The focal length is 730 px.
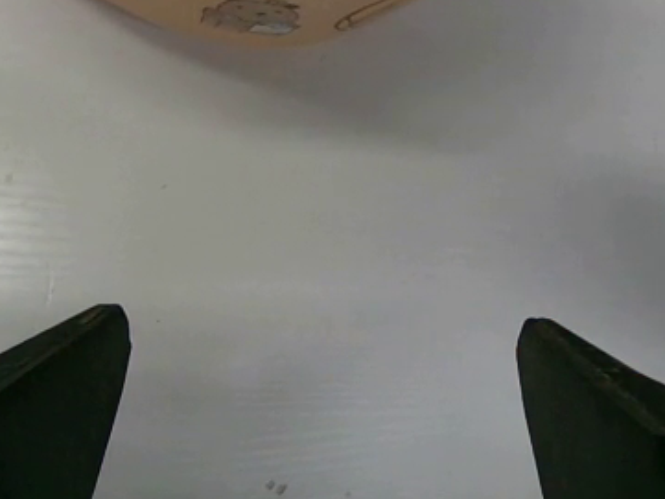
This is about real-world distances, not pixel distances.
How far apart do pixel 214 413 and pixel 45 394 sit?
17.1 centimetres

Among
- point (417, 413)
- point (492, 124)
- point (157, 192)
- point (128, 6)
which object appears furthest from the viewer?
point (492, 124)

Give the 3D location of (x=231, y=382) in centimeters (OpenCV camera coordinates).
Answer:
(-3.9, 5.2, 28.3)

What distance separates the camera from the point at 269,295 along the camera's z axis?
29.2 centimetres

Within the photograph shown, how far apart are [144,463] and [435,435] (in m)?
0.128

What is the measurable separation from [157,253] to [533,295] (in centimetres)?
18.2

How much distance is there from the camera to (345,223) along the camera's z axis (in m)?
0.309

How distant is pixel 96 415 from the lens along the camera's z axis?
136 millimetres

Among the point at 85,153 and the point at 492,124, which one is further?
the point at 492,124

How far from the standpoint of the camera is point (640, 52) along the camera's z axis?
395 millimetres

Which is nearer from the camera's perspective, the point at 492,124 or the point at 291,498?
the point at 291,498

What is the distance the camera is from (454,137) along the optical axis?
336 mm

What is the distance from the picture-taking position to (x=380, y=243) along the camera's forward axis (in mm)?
316

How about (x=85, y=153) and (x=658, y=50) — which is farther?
(x=658, y=50)

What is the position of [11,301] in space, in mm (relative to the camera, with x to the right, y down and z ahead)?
(-110, 18, 251)

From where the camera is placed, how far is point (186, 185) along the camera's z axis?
0.280m

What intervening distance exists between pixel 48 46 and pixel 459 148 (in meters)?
0.180

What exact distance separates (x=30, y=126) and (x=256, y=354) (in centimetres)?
11.9

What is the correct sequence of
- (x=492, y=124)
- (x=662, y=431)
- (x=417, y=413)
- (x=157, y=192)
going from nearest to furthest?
(x=662, y=431), (x=157, y=192), (x=417, y=413), (x=492, y=124)

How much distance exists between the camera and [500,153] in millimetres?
348

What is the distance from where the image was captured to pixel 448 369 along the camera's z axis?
32.7 centimetres

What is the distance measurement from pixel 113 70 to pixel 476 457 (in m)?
0.227

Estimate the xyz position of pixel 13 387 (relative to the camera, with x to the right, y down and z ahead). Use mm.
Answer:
(-45, 19, 102)
